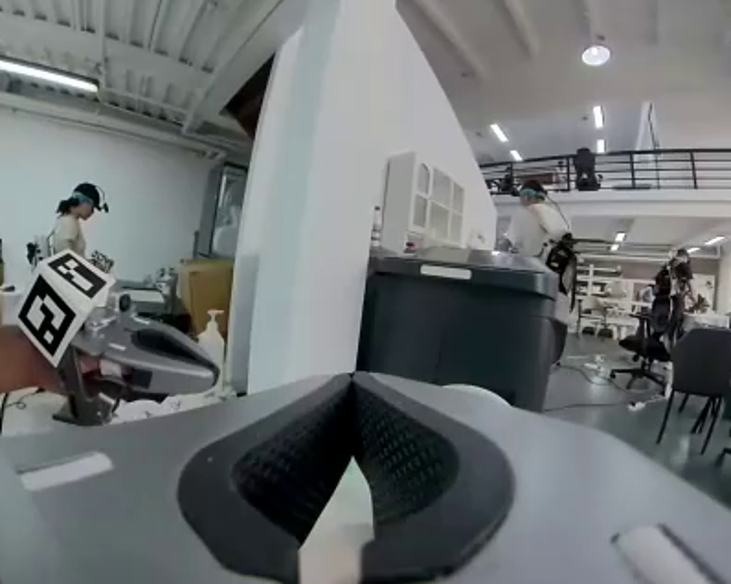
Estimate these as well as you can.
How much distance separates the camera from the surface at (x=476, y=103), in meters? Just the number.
4.61
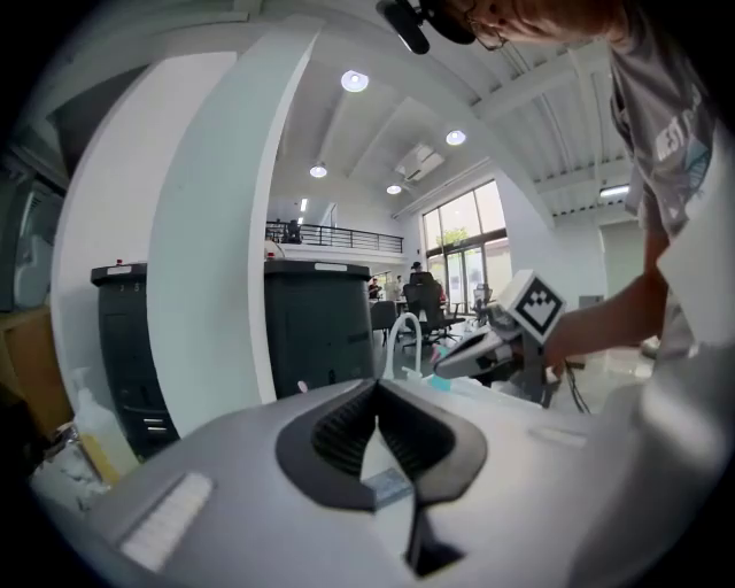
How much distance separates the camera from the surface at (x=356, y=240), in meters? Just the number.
6.39
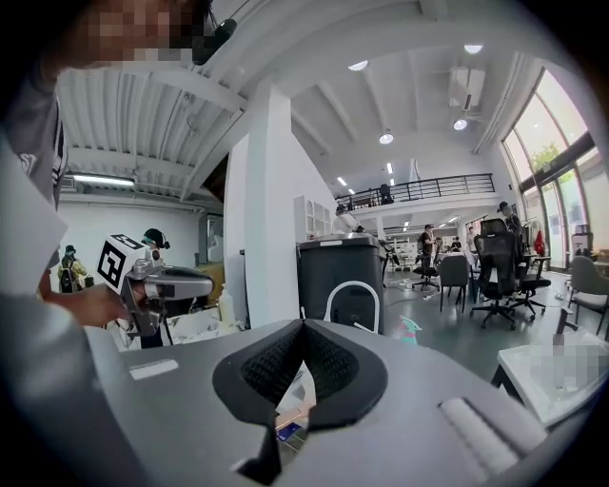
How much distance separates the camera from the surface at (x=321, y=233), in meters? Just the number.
2.67
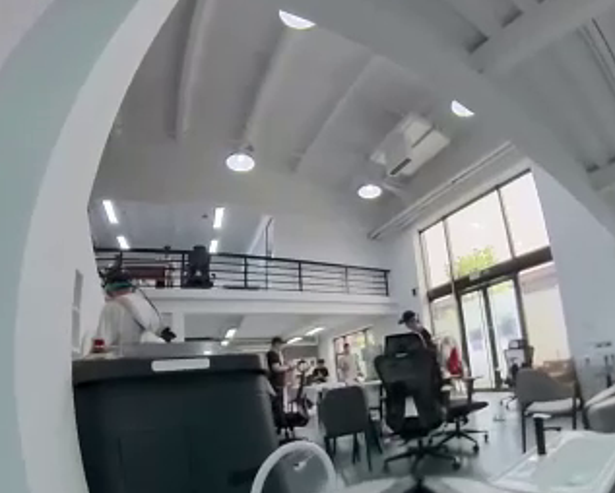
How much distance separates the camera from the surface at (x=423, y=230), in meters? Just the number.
6.85
